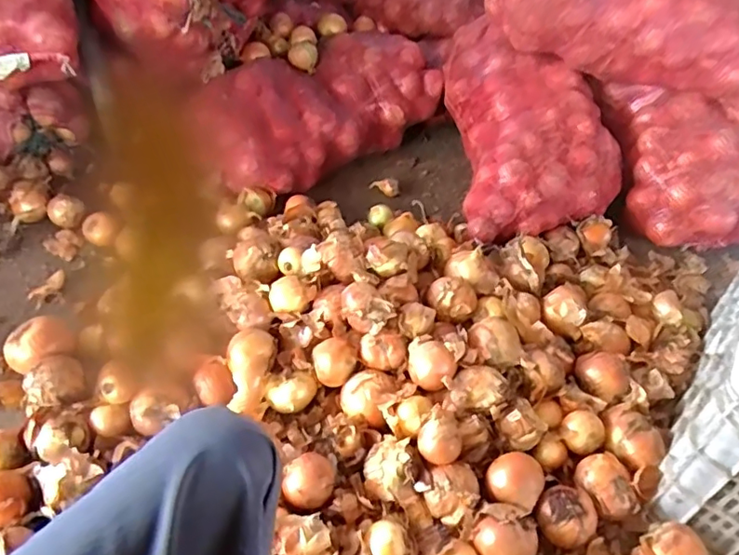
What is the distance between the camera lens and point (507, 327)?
89.4cm

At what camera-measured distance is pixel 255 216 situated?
121.0cm

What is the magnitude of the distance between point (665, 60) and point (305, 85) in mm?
788

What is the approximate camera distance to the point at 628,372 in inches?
35.53

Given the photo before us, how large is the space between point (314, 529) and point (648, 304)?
71.4cm

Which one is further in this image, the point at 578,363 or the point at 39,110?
the point at 39,110

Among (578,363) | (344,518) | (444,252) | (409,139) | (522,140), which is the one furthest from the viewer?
(409,139)

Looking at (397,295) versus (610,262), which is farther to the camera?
(610,262)

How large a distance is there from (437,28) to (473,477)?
1.123m

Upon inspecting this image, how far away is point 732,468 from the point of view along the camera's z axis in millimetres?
678

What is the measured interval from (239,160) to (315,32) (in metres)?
0.453

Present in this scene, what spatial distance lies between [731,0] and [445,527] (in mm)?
1004

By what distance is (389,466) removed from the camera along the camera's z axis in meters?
0.792

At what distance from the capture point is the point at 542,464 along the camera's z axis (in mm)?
842

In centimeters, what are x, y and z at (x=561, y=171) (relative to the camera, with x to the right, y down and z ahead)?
(39.4, -21.6, 114.4)

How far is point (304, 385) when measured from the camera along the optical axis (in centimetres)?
88.1

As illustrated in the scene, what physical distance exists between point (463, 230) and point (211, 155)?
1.970 ft

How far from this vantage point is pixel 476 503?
75.2 cm

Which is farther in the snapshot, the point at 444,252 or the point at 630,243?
the point at 630,243

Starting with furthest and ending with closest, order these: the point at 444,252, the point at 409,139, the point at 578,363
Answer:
1. the point at 409,139
2. the point at 444,252
3. the point at 578,363

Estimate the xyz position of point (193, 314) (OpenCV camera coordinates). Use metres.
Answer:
(-0.296, 0.062, 0.938)

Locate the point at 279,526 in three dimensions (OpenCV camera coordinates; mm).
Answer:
(-116, 321, 719)

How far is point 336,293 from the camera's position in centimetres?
94.1
